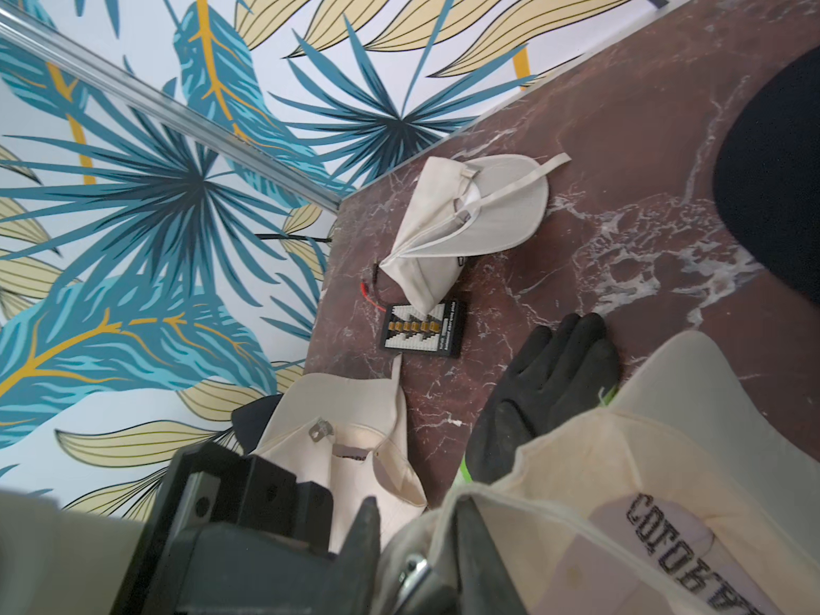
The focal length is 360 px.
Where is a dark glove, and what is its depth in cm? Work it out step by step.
Pixel: (542, 384)
Opposite edges: (468, 441), (608, 334)
Size in pixels = √((608 - 468)² + (441 - 334)²) = 176 px
Actual size ≈ 17.0 cm
Distance = focal length · actual size / size in pixels = 360 · 17.0 / 176 = 34.8 cm
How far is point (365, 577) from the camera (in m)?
0.07
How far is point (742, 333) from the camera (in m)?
0.25
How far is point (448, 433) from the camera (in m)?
0.41
